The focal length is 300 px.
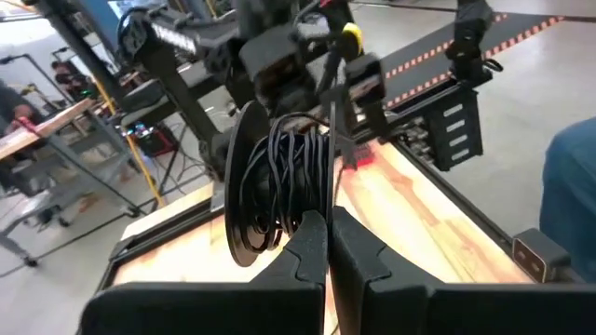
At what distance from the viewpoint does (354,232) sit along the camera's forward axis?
0.08 meters

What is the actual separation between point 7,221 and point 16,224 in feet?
0.56

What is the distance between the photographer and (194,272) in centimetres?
61.3

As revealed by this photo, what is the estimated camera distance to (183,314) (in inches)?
1.35

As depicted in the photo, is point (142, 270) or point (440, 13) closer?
point (142, 270)

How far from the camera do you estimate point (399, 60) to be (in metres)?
2.86

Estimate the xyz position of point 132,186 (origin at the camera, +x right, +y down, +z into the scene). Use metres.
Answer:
(-1.770, 0.171, 3.164)

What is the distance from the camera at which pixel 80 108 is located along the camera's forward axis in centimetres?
256.8

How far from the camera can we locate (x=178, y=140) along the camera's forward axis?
3638 millimetres

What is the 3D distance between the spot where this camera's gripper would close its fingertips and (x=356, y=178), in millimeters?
526

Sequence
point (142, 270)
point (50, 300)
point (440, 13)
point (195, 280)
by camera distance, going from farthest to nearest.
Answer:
point (440, 13) → point (50, 300) → point (142, 270) → point (195, 280)

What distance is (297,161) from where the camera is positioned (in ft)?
0.38

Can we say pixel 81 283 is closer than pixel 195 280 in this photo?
No

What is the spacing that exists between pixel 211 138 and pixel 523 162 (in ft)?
4.77

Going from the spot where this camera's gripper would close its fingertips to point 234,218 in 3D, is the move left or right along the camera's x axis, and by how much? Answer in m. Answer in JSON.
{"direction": "left", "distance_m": 0.035}

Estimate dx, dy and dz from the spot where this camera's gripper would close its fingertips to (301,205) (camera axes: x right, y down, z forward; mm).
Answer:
(-10, -6, 4)

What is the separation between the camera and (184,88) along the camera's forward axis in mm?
584

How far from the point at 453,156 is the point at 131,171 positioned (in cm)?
342.3

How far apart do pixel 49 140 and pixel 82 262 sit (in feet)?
3.35

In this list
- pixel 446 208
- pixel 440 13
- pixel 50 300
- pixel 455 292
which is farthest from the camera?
pixel 440 13

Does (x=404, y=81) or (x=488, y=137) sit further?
(x=404, y=81)

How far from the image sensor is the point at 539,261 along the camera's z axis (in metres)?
0.31

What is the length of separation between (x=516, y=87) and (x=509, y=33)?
0.85 metres

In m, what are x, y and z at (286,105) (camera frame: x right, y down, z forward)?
(-0.014, -0.065, 0.302)

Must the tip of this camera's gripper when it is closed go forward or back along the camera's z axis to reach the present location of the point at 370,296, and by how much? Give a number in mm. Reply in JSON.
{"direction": "back", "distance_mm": 48}

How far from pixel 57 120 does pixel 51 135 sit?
0.13 m

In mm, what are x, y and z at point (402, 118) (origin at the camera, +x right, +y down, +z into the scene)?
(236, -120, 696)
